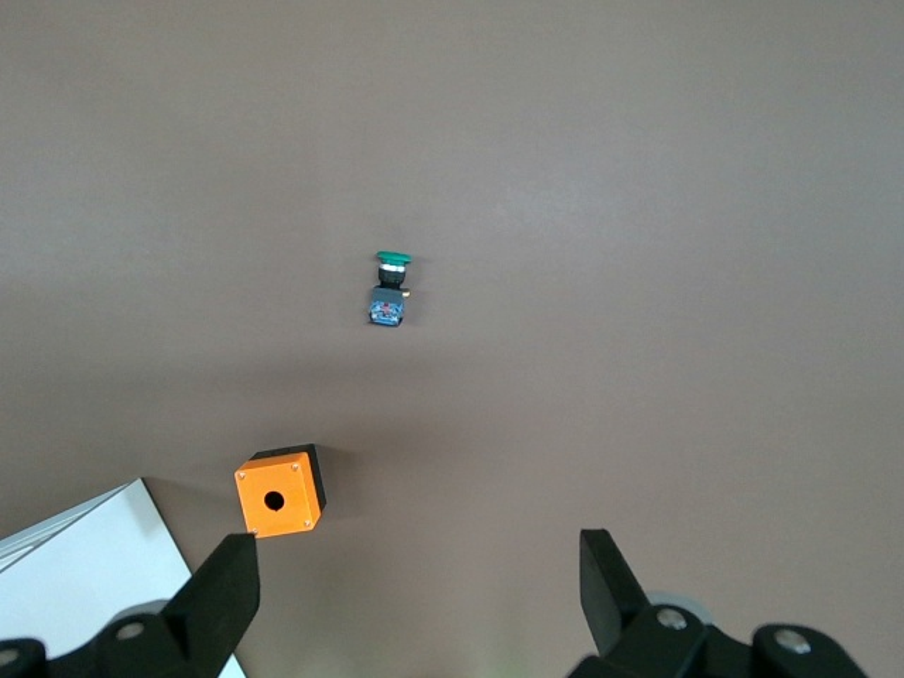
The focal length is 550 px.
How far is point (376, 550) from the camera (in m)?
0.658
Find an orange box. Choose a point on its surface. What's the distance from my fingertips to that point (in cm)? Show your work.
Where the fingertips would meet: pixel (419, 540), depth ≈ 16.4 cm
Orange box: pixel (280, 486), depth ≈ 58.2 cm
Ahead = object depth − fingertip depth = 58.2 − 16.4 = 41.8 cm
Right of the fingertips ≈ -17.6 cm
Down from the fingertips ≈ 9.5 cm
Total distance = √(ahead² + right² + down²) = √(41.8² + (-17.6)² + 9.5²) = 46.3 cm
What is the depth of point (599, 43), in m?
0.578
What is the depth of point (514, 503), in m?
0.650
